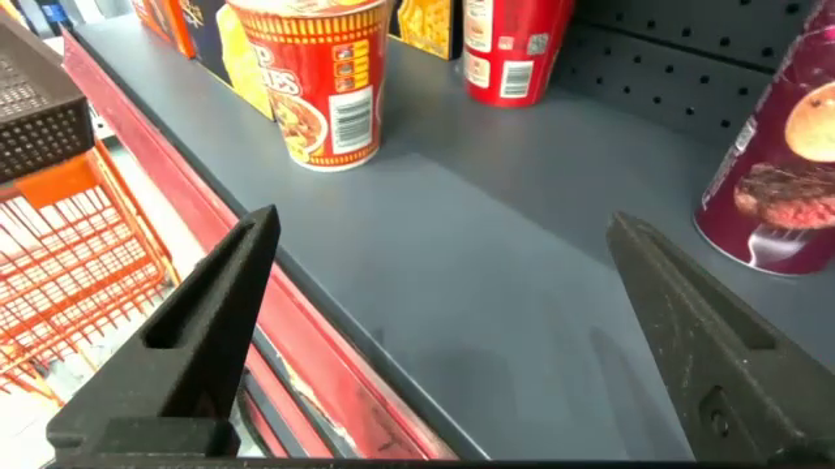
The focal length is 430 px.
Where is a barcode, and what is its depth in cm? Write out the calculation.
Pixel: (517, 72)
Edge pixels: (514, 97), (518, 62)
Size in the image = √((518 − 514)² + (97 − 62)²) = 35 px
Real size ≈ 2.4 cm
Depth = focal length × real size ÷ size in the image = 430 × 2.4 ÷ 35 = 29.5 cm
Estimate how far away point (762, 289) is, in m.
0.192
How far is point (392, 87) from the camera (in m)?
0.349
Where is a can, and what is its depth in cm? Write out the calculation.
Pixel: (514, 28)
Edge pixels: (465, 53), (557, 53)
Size in the image = 557 − 465 = 92 px
Real size ≈ 6.6 cm
Depth = focal length × real size ÷ size in the image = 430 × 6.6 ÷ 92 = 30.8 cm
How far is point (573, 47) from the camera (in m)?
0.332
